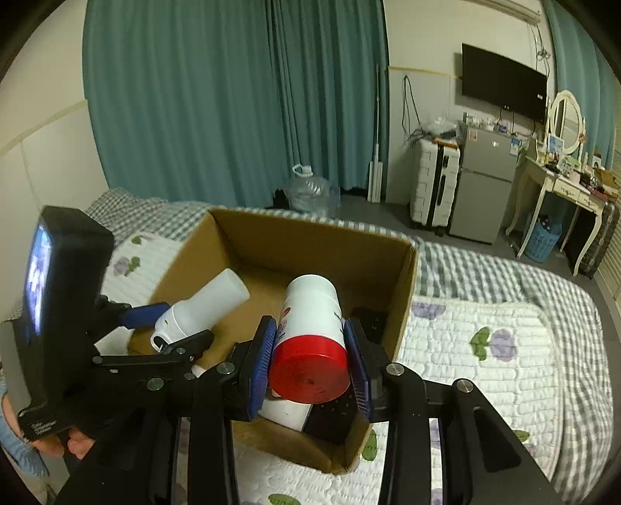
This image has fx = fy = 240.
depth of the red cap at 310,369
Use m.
~0.088 m
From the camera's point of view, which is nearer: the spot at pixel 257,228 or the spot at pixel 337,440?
the spot at pixel 337,440
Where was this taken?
It was taken in a bedroom, over a bed with a checked cover.
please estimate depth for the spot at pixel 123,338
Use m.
~0.265 m
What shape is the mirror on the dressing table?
Oval
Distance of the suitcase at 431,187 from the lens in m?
~1.369 m
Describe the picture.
A black gripper with blue pads holds a white container with a red end over an open cardboard box on a bed, with curtains, a fridge, a wall-mounted TV and a dressing table in the background.
